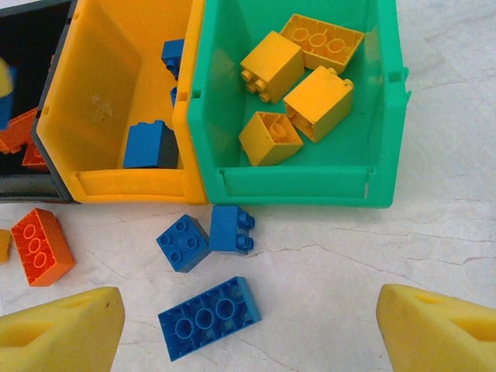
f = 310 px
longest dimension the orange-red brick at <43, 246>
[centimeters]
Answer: 7 cm
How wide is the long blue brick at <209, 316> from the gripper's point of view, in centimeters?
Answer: 3 cm
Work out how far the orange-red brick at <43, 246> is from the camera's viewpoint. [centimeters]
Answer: 26 cm
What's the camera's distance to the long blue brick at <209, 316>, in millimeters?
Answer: 210 mm
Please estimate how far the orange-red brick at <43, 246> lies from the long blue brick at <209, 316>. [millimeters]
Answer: 166 mm
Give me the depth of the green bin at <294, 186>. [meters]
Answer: 0.20 m
